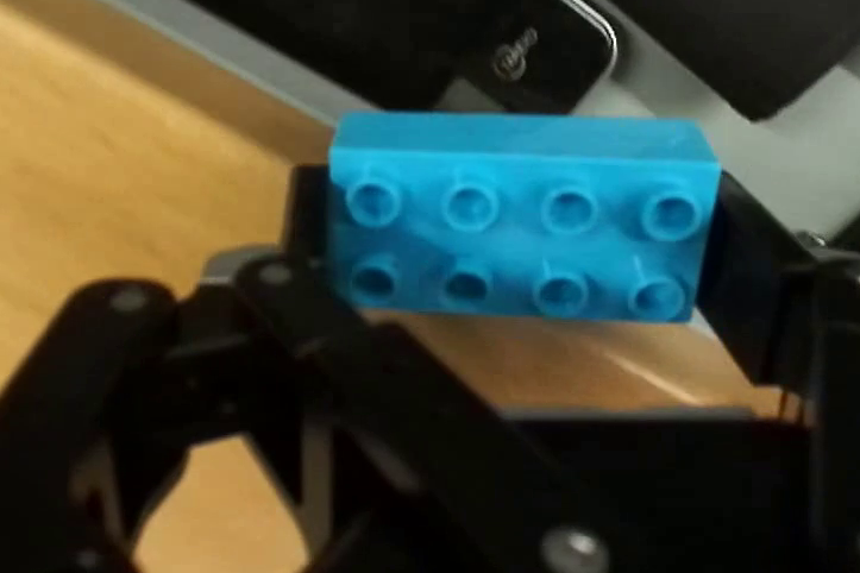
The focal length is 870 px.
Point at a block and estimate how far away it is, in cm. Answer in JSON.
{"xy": [525, 253], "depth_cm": 15.4}
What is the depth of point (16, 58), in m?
0.183
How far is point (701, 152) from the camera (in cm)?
15.1
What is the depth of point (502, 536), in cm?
6.9
